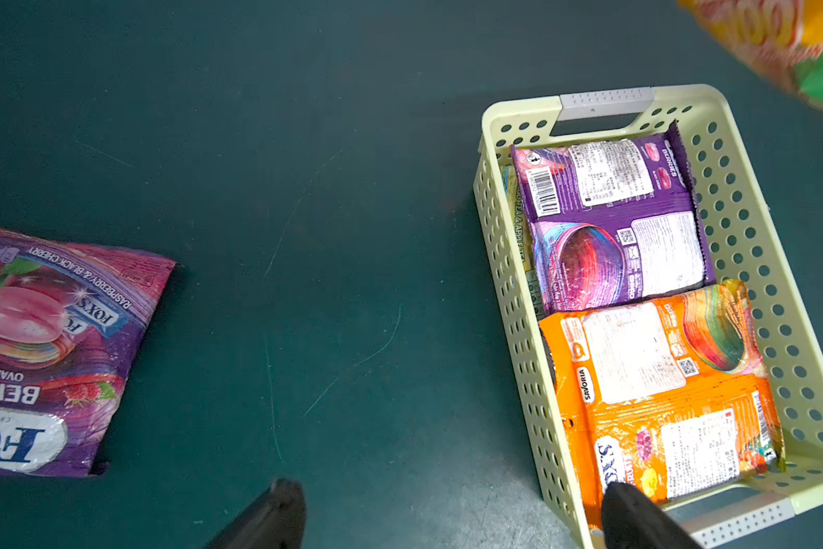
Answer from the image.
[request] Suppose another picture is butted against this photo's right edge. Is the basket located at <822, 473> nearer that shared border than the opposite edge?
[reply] yes
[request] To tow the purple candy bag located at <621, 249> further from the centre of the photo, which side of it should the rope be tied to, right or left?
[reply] right
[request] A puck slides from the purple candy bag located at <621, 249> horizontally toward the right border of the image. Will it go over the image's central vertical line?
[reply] no
